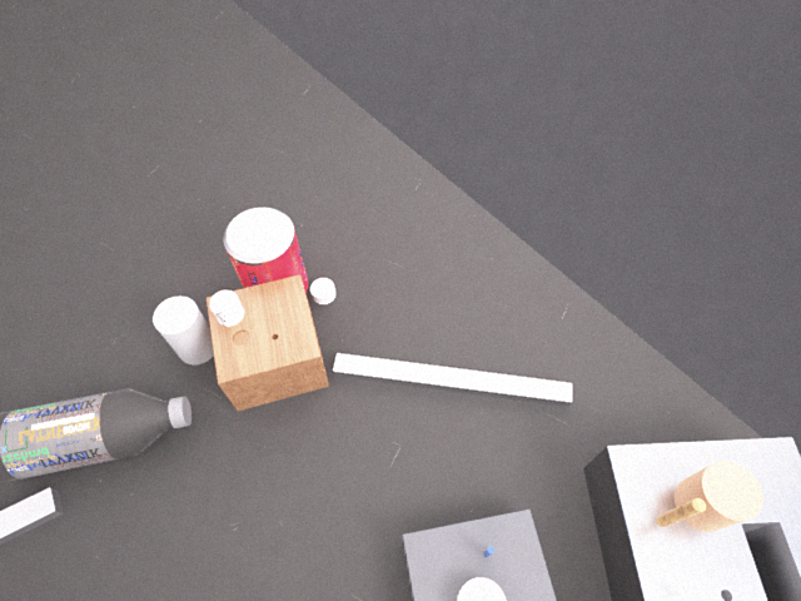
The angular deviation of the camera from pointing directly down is 31 degrees.
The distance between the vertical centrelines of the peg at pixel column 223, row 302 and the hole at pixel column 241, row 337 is 3.1 centimetres.
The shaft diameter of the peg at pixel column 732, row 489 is 4.5 centimetres.
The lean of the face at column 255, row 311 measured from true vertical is 90 degrees.
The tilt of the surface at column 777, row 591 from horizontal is 90 degrees.
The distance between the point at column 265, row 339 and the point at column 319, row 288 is 12.3 centimetres.
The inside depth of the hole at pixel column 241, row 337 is 0.3 centimetres.
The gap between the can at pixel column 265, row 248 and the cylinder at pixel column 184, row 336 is 5.5 centimetres.
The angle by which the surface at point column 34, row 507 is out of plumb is 90 degrees.
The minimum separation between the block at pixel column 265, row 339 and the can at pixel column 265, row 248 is 0.4 centimetres.
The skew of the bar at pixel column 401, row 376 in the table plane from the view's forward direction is 82 degrees.
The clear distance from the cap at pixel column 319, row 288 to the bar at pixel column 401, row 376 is 7.5 centimetres.
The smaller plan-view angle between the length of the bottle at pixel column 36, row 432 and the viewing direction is 78 degrees.
